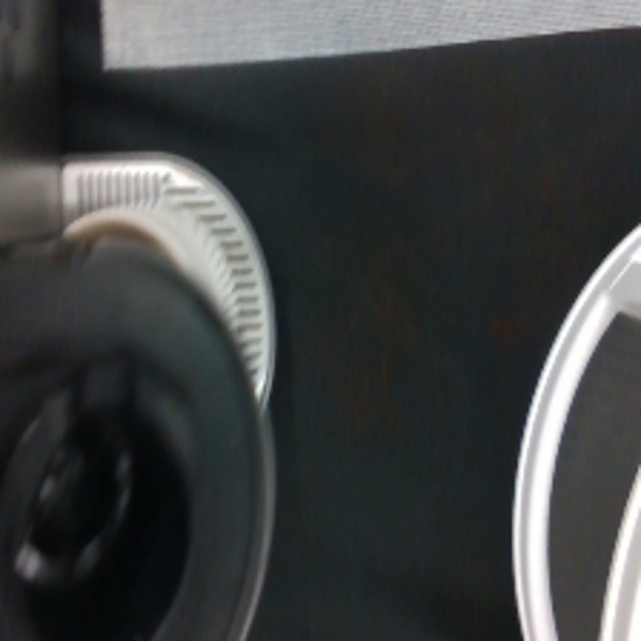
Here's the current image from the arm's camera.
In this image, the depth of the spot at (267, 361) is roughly 44.0 centimeters.
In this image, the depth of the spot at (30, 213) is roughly 38.5 centimeters.
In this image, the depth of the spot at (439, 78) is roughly 45.4 centimeters.
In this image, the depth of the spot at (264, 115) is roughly 45.3 centimeters.
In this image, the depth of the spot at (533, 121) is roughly 45.6 centimeters.
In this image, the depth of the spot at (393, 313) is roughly 46.4 centimeters.
